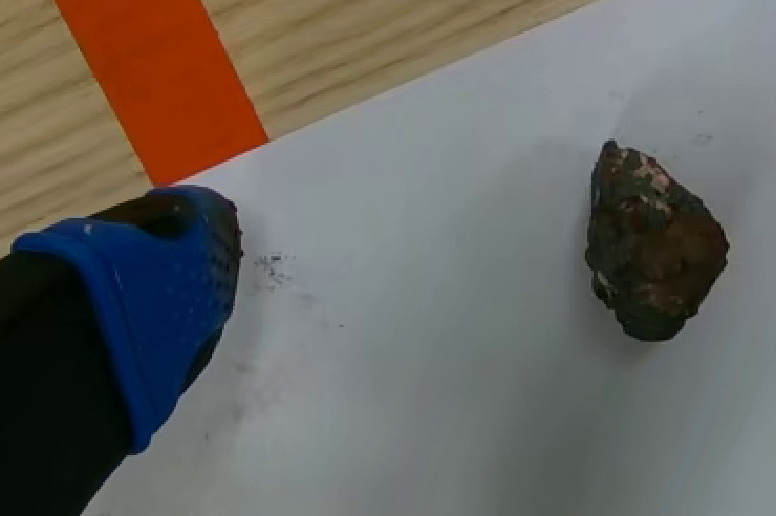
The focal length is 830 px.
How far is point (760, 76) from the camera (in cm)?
11.9
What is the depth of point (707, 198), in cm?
12.4
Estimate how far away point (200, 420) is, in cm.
13.7
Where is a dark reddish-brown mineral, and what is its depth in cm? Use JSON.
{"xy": [653, 240], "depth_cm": 10.7}
